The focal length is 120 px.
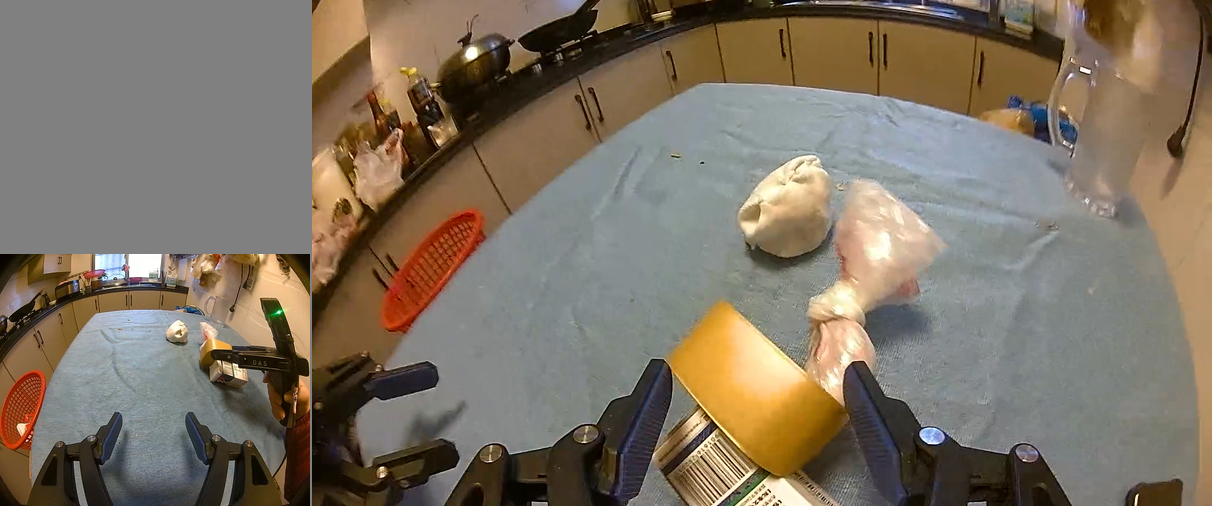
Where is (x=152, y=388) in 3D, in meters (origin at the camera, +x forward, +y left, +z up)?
(0.189, 0.002, -0.009)

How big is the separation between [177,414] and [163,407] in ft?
0.075

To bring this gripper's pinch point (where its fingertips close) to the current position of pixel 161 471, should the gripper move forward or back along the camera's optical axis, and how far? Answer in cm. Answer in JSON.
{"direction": "back", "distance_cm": 2.3}

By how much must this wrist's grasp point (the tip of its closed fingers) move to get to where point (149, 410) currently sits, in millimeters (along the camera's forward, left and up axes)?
(31, 6, -4)

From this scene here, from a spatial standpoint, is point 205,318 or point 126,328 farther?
point 205,318

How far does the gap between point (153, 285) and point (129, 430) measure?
5.456ft

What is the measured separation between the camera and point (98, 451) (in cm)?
6.3

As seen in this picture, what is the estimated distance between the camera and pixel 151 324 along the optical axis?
368 millimetres

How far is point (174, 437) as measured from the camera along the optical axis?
13.8cm

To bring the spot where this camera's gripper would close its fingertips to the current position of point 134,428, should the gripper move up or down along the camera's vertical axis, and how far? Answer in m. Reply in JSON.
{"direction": "down", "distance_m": 0.024}

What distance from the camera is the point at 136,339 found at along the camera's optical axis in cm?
28.8

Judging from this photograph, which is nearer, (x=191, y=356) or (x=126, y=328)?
(x=191, y=356)

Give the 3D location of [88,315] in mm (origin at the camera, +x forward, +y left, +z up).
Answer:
(1147, 809, 837)

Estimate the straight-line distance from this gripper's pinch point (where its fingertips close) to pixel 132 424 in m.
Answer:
0.037

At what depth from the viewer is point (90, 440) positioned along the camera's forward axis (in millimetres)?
69

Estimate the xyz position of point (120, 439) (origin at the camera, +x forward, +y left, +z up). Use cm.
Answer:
(13.1, 4.2, -6.9)

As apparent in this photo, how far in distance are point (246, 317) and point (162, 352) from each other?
0.680 meters

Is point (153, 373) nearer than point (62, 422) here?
No

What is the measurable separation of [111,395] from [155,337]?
0.202m

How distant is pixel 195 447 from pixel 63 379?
9.43 inches

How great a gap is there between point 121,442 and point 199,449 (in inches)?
3.73

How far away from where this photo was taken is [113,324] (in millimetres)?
357

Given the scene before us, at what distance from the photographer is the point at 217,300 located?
1.296ft

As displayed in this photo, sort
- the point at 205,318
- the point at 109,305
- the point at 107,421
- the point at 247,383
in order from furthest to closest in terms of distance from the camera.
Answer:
the point at 109,305 > the point at 205,318 > the point at 247,383 > the point at 107,421

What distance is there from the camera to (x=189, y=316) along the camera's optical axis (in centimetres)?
49.2

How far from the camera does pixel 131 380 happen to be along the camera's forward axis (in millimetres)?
195

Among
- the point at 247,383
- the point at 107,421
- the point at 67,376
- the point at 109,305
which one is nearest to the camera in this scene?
the point at 107,421
